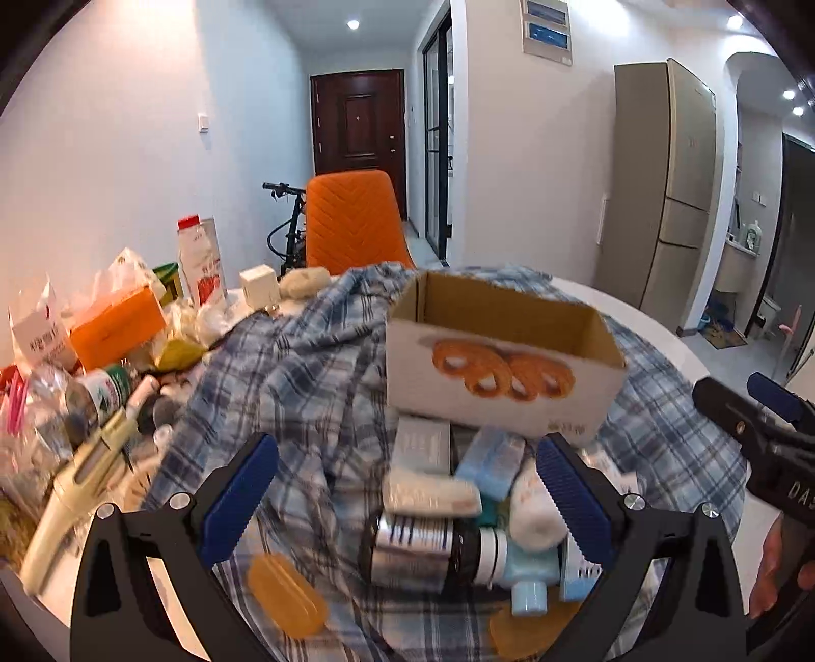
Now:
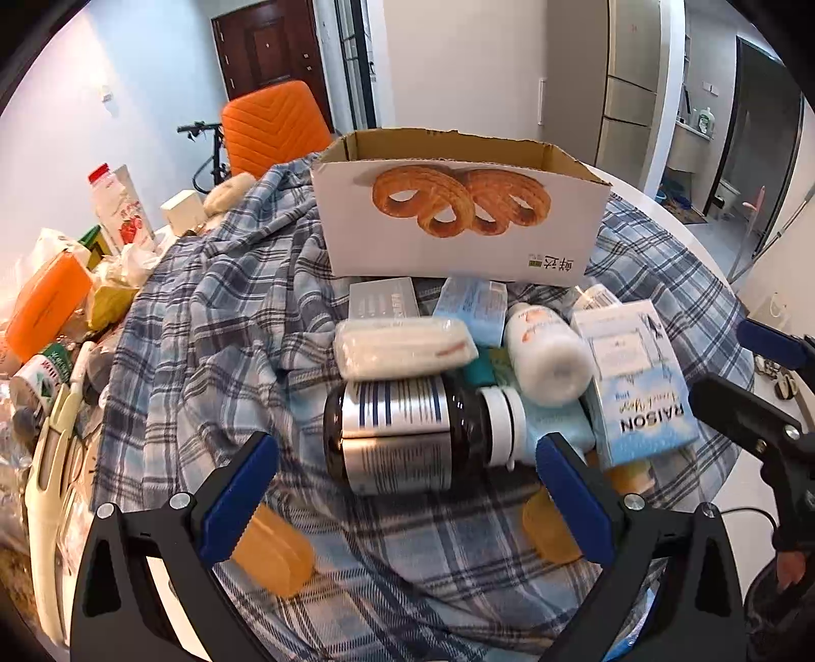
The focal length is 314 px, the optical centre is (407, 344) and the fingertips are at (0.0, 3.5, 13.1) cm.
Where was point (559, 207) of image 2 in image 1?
[581, 387]
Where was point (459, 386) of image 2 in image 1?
[465, 525]
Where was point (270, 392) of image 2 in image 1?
[321, 493]
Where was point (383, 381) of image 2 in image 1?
[411, 516]
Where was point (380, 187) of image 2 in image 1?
[439, 351]
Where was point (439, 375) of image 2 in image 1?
[452, 519]
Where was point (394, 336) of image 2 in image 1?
[427, 487]
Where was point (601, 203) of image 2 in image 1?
[618, 383]
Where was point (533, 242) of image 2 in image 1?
[554, 411]
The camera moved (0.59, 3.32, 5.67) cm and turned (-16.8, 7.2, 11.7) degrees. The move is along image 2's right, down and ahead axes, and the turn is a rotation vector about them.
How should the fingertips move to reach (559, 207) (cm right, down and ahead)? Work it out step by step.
Match in image 1: (581, 387)
Lens distortion: too large to triangulate
Depth: about 18.2 cm
Right of the camera: about 10.4 cm
Down from the camera: about -9.4 cm
Offset = (right, down, depth) - fingertips = (10.4, -9.4, 18.2) - (0.0, 3.5, 13.1) = (10.4, -12.9, 5.1) cm
If I closed now, would that point be between the fingertips? no
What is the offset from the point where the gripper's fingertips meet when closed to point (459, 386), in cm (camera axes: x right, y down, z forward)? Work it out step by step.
Match in image 1: (465, 525)
Lens distortion: too large to triangulate
Depth: about 13.9 cm
Right of the camera = (x - centre x) * depth / focal length = (459 - 407) * 13.9 / 314 = 2.3 cm
Down from the camera = (y - centre y) * depth / focal length = (386 - 344) * 13.9 / 314 = 1.9 cm
Offset = (right, down, depth) - fingertips = (2.3, 1.9, 13.9) - (0.0, 3.5, 13.1) = (2.3, -1.6, 0.8) cm
If I closed now, would that point be between the fingertips? maybe
